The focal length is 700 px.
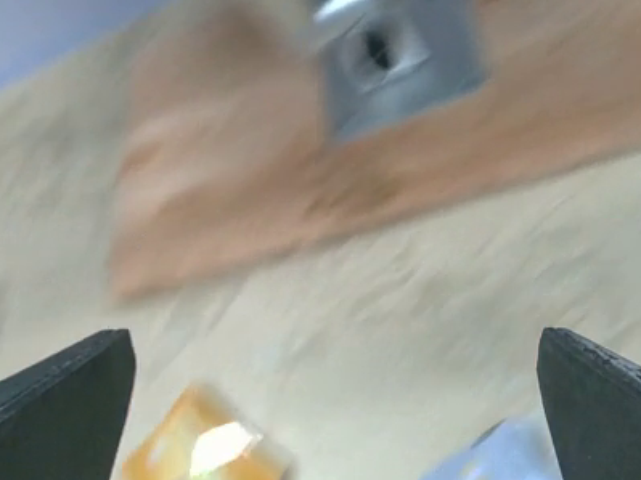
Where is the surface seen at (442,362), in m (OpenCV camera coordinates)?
(0.061, 0.061, 0.348)

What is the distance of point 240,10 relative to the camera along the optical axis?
52.2cm

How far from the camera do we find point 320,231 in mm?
402

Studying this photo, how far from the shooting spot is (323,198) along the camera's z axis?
410 mm

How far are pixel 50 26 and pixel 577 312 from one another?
515 mm

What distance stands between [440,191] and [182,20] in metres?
0.301

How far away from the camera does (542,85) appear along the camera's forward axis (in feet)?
1.216

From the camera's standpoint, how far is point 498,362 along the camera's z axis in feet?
1.096

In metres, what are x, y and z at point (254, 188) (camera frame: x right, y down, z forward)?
(-0.041, -0.032, 0.440)

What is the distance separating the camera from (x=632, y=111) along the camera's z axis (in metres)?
0.341

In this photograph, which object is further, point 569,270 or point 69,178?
point 69,178

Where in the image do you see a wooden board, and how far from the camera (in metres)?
(611, 42), 0.361 metres

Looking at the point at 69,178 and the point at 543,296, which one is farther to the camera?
the point at 69,178

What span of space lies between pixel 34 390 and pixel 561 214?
0.297m

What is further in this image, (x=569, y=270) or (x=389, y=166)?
(x=389, y=166)

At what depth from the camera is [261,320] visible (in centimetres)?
41.2

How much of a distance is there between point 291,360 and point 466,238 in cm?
11.8

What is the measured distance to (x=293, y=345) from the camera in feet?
1.292

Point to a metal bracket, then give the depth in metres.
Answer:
(394, 50), 0.393 metres
